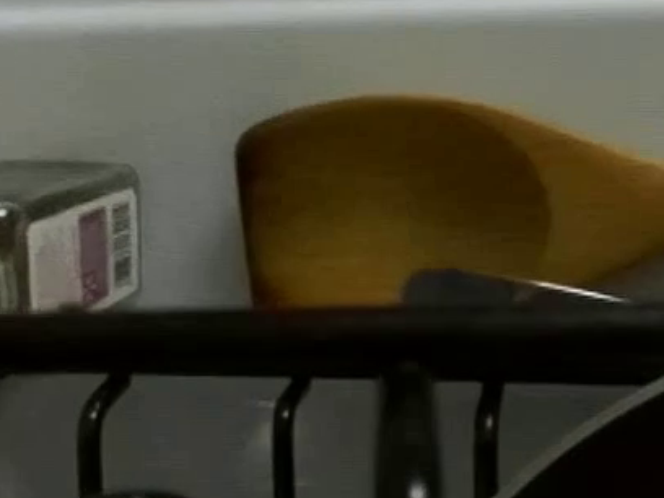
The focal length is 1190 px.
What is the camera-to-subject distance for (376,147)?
32.5 cm

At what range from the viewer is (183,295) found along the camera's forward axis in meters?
0.356

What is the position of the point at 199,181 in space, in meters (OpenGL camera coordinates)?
(-0.038, 0.019, -0.351)

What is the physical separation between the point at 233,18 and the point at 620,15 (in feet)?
0.351

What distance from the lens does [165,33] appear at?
0.349m

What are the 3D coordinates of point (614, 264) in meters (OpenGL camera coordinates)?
(0.075, -0.004, -0.317)

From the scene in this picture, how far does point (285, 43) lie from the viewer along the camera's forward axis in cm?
34.2

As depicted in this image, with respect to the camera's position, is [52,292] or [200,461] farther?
[200,461]

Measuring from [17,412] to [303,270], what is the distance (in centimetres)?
10.9

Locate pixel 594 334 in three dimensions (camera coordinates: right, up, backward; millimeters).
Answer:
(29, -9, -129)

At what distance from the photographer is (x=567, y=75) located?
327 millimetres

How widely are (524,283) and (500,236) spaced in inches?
0.56

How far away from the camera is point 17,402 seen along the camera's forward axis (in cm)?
37.5

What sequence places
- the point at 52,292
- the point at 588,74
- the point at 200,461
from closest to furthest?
the point at 52,292
the point at 588,74
the point at 200,461

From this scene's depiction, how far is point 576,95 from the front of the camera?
1.073ft

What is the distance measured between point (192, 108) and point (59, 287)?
7.6cm

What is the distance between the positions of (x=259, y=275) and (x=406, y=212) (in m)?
0.045

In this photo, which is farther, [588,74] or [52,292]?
[588,74]

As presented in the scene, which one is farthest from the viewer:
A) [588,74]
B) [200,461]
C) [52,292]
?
[200,461]

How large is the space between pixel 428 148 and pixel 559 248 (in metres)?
0.044

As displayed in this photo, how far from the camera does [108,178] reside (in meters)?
0.332

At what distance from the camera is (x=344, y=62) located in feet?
1.113
